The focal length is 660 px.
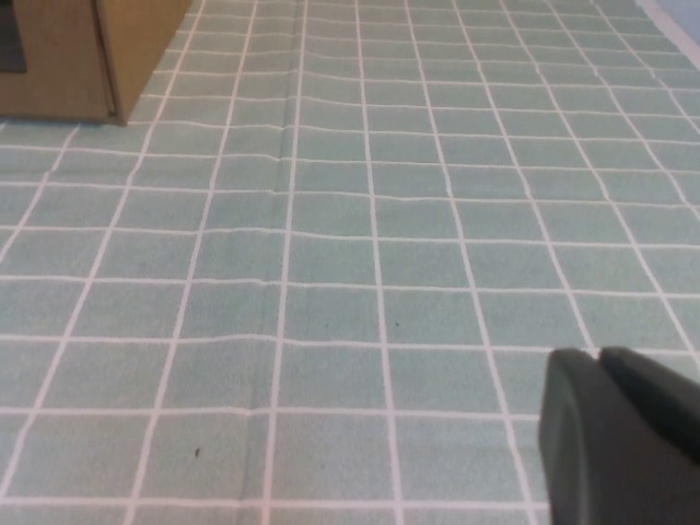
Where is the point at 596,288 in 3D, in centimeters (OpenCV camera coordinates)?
(12.7, 0.9, 33.2)

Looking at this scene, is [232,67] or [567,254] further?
[232,67]

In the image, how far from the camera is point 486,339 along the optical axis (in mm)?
302

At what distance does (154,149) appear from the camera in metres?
0.416

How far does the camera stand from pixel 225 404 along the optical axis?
269 millimetres

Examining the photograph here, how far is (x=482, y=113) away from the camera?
1.544ft

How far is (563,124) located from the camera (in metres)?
0.462

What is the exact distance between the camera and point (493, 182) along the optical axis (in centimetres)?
40.3

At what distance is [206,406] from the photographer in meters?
0.267

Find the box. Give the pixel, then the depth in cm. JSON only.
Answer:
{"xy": [66, 66], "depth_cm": 40.5}

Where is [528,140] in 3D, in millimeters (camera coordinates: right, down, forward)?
(125, -87, 444)

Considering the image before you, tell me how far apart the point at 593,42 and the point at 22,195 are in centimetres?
47.1

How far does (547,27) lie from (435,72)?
5.86 inches

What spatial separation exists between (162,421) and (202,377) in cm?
2.6

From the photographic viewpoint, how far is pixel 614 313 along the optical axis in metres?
0.319

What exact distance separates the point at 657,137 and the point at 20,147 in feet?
1.363

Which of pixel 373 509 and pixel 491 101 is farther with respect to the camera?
pixel 491 101

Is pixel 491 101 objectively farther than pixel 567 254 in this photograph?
Yes
